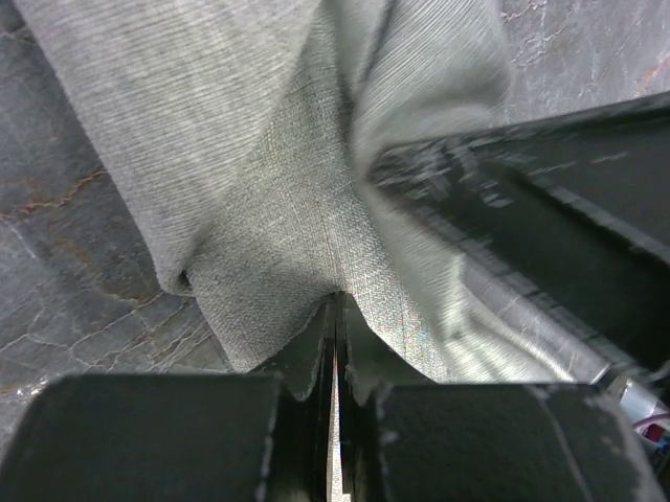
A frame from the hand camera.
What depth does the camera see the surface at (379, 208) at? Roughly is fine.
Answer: 14 cm
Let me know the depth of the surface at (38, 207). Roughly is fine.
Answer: 9 cm
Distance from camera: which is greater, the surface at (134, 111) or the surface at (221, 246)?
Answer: the surface at (221, 246)
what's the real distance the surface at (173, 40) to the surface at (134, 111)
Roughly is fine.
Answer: 2 cm
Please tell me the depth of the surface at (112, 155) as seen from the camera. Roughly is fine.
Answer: 9 cm
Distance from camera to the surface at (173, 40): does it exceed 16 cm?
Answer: nope
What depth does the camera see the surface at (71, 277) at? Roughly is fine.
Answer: 10 cm
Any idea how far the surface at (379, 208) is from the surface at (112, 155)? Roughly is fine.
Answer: 8 cm
